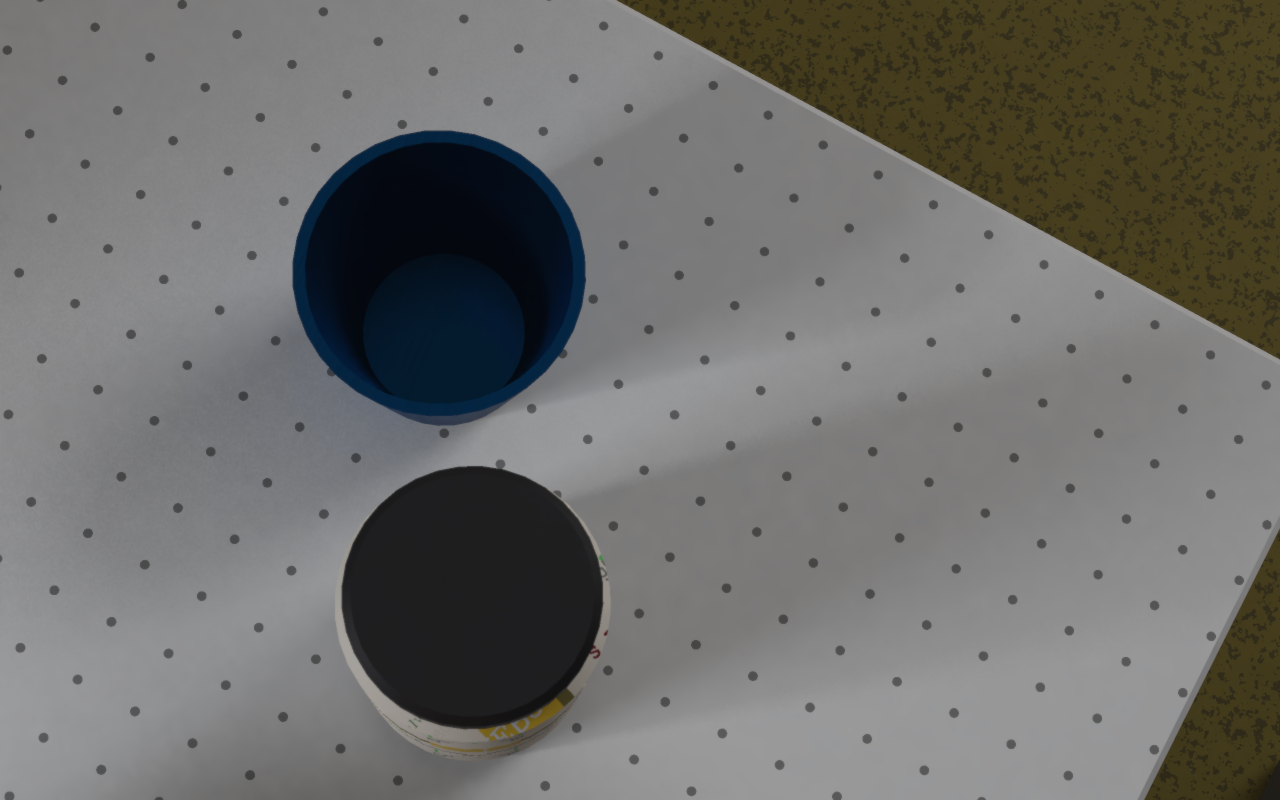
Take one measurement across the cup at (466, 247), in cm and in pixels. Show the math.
Physical size ≈ 6.9 cm
Opposite edges: (331, 368), (546, 177)
Apparent size = sqrt((546 - 331)^2 + (368 - 177)^2) = 288 px
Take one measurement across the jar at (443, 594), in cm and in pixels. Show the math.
Physical size ≈ 6.0 cm
Opposite edges: (350, 541), (588, 677)
Apparent size = sqrt((588 - 350)^2 + (677 - 541)^2) = 274 px
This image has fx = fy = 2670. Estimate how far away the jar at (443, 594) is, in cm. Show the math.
Distance from the camera = focal length * physical size / apparent size = 2670 * 6.0 / 274 = 58.5 cm
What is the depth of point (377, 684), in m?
0.560
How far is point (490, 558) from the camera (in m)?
0.564
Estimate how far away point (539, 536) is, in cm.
56.6
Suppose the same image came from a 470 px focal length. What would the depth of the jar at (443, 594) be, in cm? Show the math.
Distance from the camera = focal length * physical size / apparent size = 470 * 6.0 / 274 = 10.3 cm
